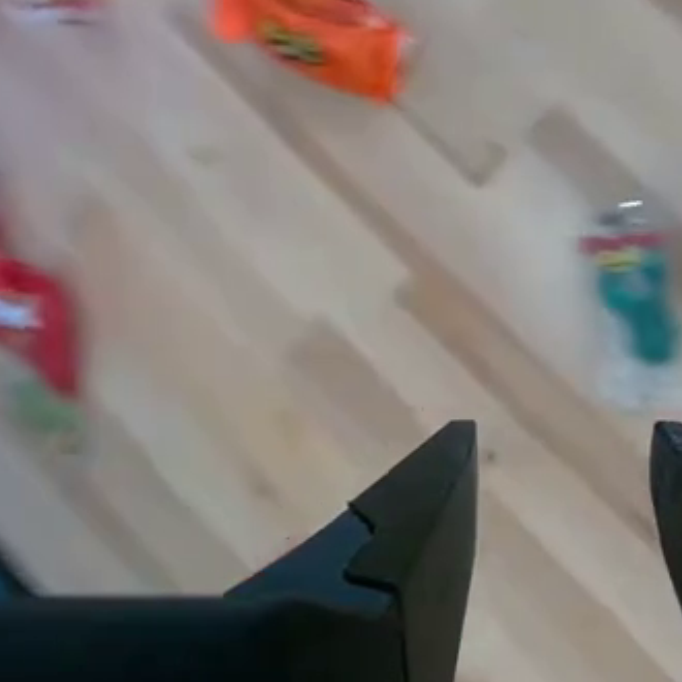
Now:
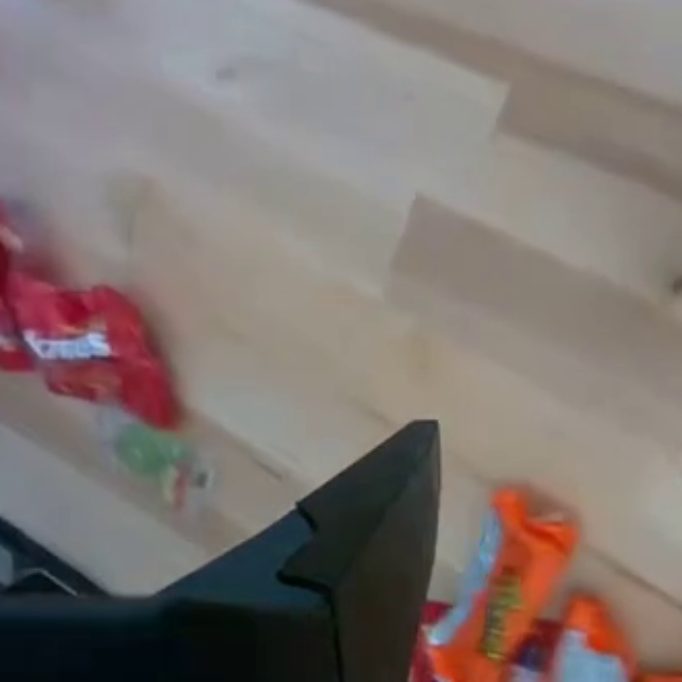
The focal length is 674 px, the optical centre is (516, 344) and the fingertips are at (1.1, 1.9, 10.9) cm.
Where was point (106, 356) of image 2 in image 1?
[32, 328]
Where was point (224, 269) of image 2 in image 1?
[151, 299]
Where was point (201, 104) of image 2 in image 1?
[170, 168]
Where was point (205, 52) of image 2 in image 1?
[183, 130]
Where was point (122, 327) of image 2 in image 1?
[50, 308]
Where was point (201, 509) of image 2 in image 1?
[73, 468]
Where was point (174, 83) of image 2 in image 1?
[151, 142]
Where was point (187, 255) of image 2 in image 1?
[123, 275]
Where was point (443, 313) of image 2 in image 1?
[320, 409]
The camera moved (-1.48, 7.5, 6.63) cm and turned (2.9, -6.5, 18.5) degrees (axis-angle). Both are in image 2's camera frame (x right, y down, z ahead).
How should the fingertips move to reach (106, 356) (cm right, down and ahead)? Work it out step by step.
In image 1: (32, 328)
Lens distortion: small
Without the rotation = (32, 328) rotated by (-2.9, 6.5, -18.5) degrees = (160, 494)
Parallax in y = 494 - 356 = 138 px
Pixels from centre = 494 - 344 = 150 px
Depth = (focal length * move down - pixels from centre * move ahead) / parallax = (674 * 7.5 - 150 * 6.63) / 138 = (5055 - 994.5) / 138 = 4060.5 / 138 = 29.4 cm
Right of the camera ≈ -18.1 cm
Down from the camera ≈ 0.5 cm
From the fingertips = (right, down, depth) - fingertips = (-18.1, 0.5, 29.4) - (1.1, 1.9, 10.9) = (-19.2, -1.4, 18.5) cm
If I closed now, would that point be between the fingertips? no
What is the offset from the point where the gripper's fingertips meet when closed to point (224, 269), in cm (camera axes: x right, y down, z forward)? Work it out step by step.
In image 1: (151, 299)
Lens distortion: small
Without the rotation = (151, 299) rotated by (-2.9, 6.5, -18.5) degrees = (252, 434)
Parallax in y = 434 - 269 = 165 px
Pixels from centre = 434 - 344 = 90 px
Depth = (focal length * move down - pixels from centre * move ahead) / parallax = (674 * 7.5 - 90 * 6.63) / 165 = (5055 - 596.7) / 165 = 4458.3 / 165 = 27.0 cm
Right of the camera = (x - centre x) * depth / focal length = (224 - 516) * 27.0 / 674 = -11.7 cm
Down from the camera = (y - centre y) * depth / focal length = (269 - 344) * 27.0 / 674 = -3.0 cm
From the fingertips = (right, down, depth) - fingertips = (-11.7, -3.0, 27.0) - (1.1, 1.9, 10.9) = (-12.8, -4.9, 16.1) cm
If I closed now, would that point be between the fingertips? no
